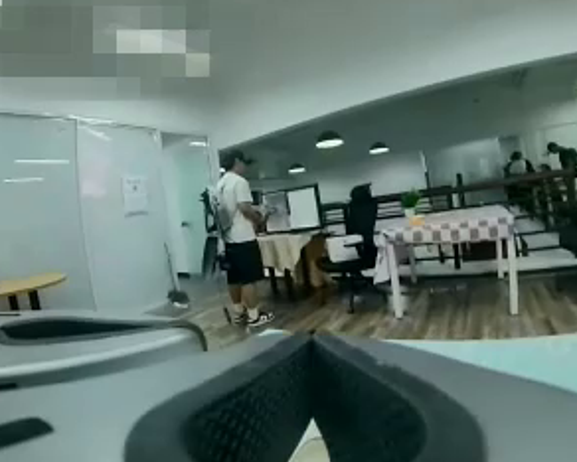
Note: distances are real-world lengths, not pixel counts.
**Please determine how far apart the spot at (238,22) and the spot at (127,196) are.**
Just about 2.68 m.

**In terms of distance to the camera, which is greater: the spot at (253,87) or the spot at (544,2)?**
Looks like the spot at (253,87).

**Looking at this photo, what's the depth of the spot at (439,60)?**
It's roughly 2.55 m from the lens.

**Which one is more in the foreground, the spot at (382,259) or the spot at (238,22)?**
The spot at (382,259) is nearer the lens.

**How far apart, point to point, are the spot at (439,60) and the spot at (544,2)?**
roughly 1.28 m

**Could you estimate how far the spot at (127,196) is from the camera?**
The depth is 3.33 m.

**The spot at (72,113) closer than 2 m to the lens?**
no

